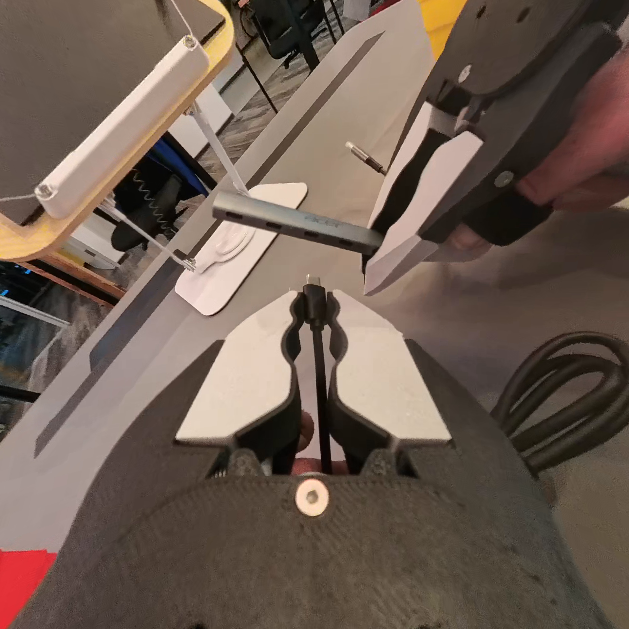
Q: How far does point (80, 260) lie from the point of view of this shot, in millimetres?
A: 3897 mm
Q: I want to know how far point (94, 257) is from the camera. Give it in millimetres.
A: 3563 mm
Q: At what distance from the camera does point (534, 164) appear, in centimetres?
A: 9 cm
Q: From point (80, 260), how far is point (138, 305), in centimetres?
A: 470 cm
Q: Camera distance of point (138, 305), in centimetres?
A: 48 cm
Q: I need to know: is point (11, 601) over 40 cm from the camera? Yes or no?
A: no
